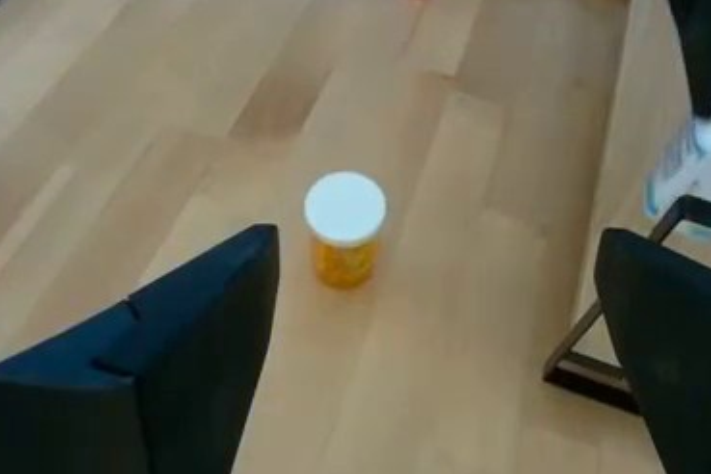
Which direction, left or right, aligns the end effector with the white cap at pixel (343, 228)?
Confirmed: left.
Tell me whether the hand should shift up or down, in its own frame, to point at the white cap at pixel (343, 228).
It's down in the gripper's frame.
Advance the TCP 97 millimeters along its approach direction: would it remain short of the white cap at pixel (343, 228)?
yes
